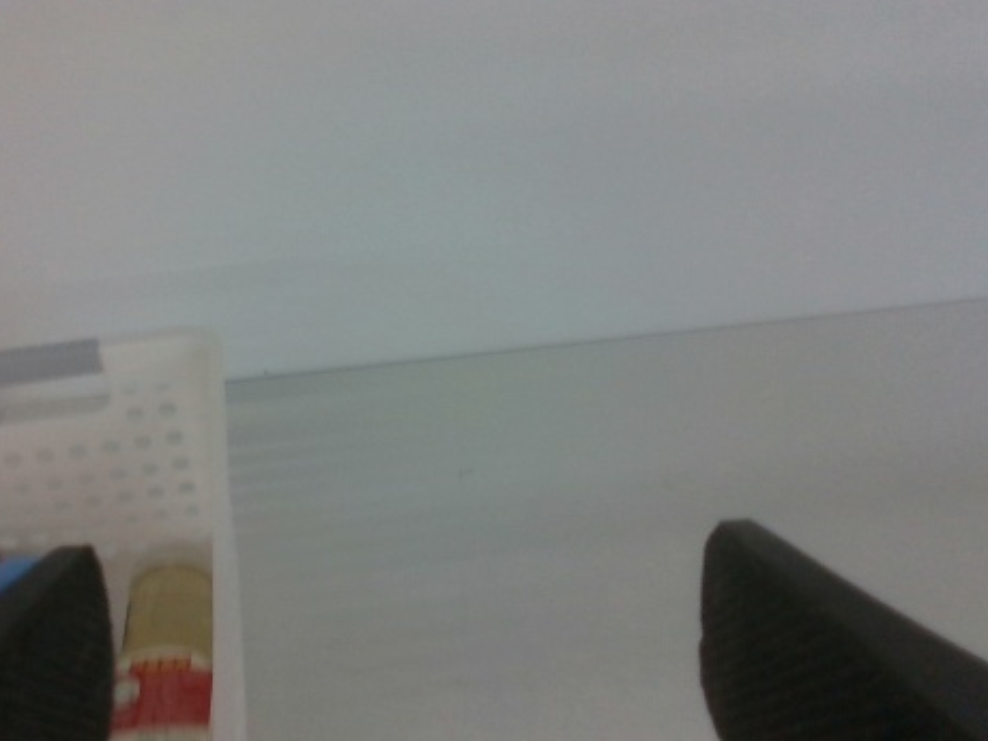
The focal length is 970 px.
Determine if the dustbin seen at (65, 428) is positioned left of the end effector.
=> yes
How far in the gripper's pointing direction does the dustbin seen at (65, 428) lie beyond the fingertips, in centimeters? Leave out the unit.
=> 31.1
